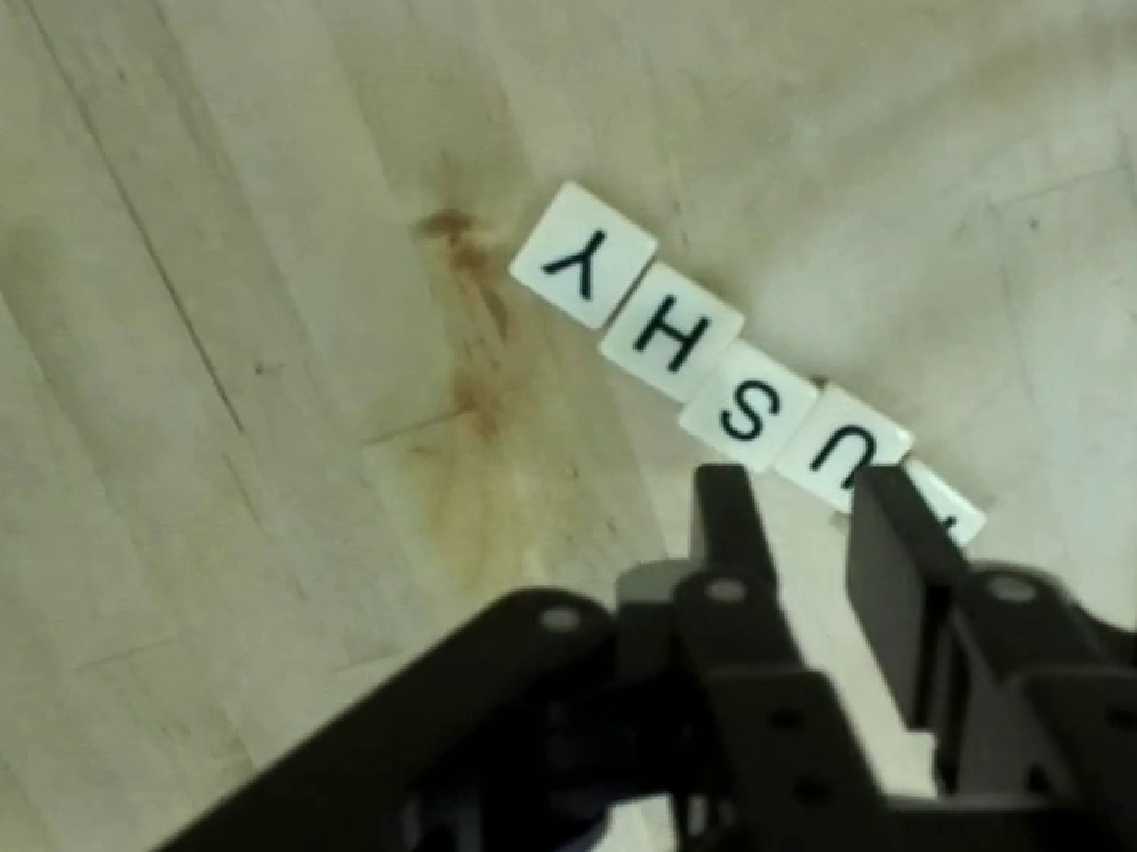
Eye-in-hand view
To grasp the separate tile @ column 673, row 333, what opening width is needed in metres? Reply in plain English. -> I'd say 0.019 m.
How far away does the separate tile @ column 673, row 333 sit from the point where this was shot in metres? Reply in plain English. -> Depth: 0.195 m.
